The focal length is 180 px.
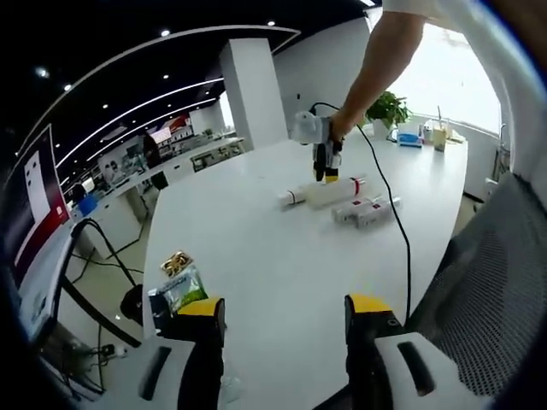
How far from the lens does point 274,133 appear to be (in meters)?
2.75

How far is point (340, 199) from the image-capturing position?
404 mm

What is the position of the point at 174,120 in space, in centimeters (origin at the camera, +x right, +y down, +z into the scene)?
(-342.3, -304.4, 441.2)

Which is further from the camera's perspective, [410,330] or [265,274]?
[265,274]

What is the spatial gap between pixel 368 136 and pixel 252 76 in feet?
7.25

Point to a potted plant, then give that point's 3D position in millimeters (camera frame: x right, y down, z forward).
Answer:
(386,111), at (640, -643, 832)

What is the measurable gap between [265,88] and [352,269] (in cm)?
298.8

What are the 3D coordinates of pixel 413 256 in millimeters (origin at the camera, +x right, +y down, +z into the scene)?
(203, 63, 222)

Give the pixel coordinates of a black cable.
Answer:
[408,265]

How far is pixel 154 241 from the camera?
41.7 centimetres

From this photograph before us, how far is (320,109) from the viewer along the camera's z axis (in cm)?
268.7

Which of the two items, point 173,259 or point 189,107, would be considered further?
point 189,107

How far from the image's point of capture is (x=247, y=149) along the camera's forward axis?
284.5 centimetres

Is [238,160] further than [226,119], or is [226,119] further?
[226,119]

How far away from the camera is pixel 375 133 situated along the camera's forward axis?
0.98 m

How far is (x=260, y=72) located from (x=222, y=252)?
2970 mm

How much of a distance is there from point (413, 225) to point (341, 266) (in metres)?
0.17

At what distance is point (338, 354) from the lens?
143 millimetres

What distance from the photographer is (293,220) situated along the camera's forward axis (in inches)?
14.63
